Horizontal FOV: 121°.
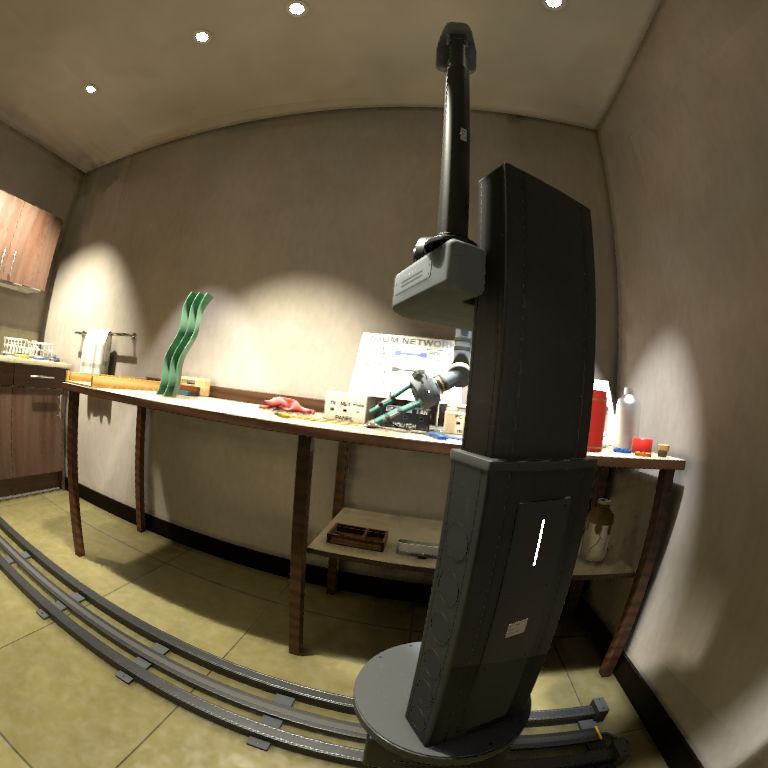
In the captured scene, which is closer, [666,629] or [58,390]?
[666,629]

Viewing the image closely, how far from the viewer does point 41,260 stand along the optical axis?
166.4 centimetres

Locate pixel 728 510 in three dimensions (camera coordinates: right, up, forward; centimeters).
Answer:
(89.8, -33.0, 60.6)

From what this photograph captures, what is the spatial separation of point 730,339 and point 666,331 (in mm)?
359

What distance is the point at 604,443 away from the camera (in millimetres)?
1093

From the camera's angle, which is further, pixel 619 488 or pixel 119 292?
pixel 119 292

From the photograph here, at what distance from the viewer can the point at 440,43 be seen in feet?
2.01

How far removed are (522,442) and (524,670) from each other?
1.618 ft

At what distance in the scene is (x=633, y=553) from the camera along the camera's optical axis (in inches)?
40.74

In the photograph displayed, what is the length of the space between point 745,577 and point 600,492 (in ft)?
2.86

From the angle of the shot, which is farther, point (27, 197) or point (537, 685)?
point (27, 197)

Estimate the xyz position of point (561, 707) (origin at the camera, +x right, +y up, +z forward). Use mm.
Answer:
(568, -1036, 739)

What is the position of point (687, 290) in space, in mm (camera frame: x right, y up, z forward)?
(1005, 310, 886)

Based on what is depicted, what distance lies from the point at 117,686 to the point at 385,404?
1.25 m

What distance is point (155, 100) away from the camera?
1.42m

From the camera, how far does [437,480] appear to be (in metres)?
1.51

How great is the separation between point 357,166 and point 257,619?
2.13m

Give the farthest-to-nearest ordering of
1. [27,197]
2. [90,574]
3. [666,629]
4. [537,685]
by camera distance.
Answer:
[27,197] > [90,574] > [537,685] > [666,629]

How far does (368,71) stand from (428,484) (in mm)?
2034

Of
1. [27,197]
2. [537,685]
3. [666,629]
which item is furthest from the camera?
[27,197]

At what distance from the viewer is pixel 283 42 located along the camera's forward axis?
1150 mm

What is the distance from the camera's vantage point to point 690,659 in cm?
53.6

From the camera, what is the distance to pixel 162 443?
1722mm
